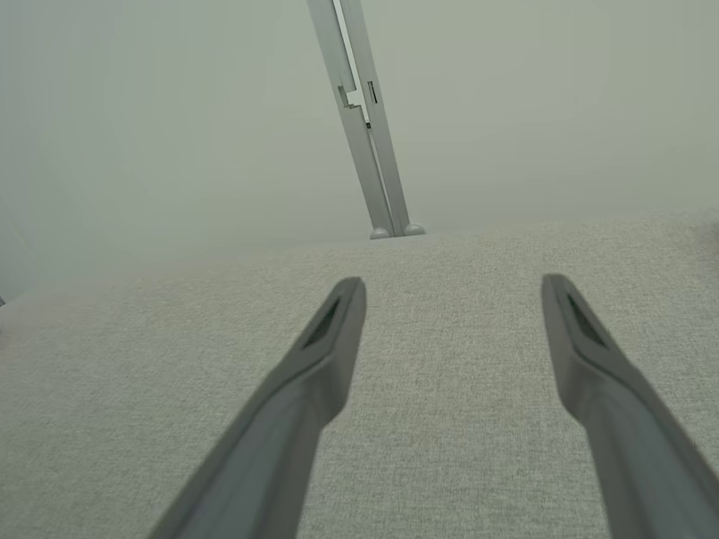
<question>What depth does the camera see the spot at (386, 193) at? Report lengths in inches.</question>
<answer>Close to 32.0in.</answer>
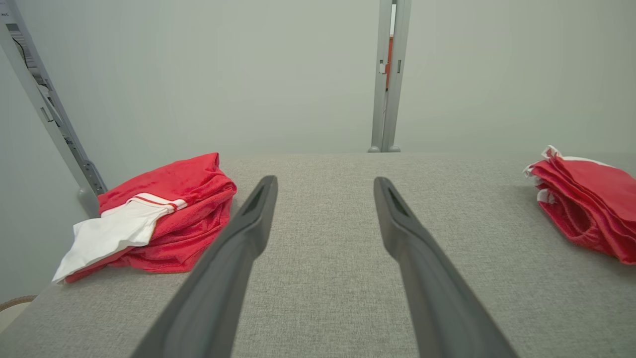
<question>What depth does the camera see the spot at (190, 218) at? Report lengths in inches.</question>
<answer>Close to 10.1in.</answer>
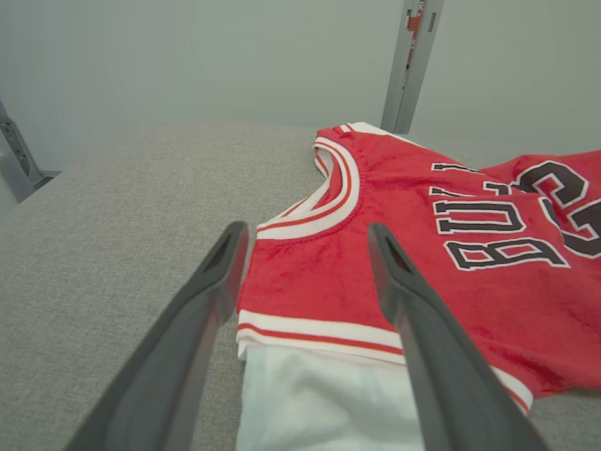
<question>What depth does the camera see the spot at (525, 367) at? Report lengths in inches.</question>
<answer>Close to 6.3in.</answer>
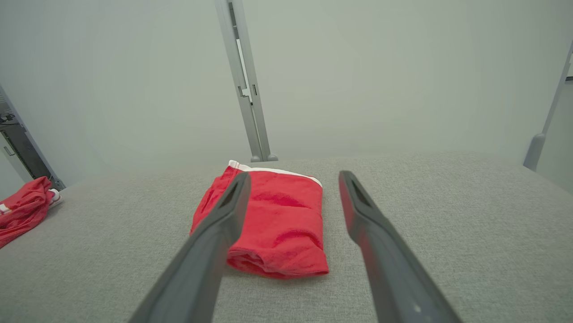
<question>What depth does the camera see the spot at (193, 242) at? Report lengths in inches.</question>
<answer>Close to 2.8in.</answer>
